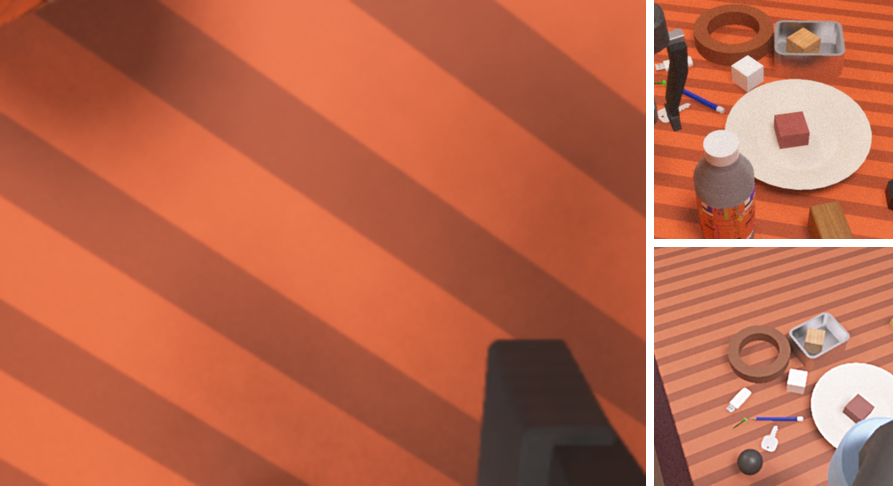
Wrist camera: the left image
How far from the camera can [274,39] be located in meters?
0.213

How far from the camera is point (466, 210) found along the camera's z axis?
8.84 inches

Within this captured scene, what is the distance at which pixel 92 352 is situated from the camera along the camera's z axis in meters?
0.239

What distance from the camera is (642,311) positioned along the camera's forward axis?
232 mm

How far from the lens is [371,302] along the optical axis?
23.3 centimetres

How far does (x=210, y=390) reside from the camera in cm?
24.2
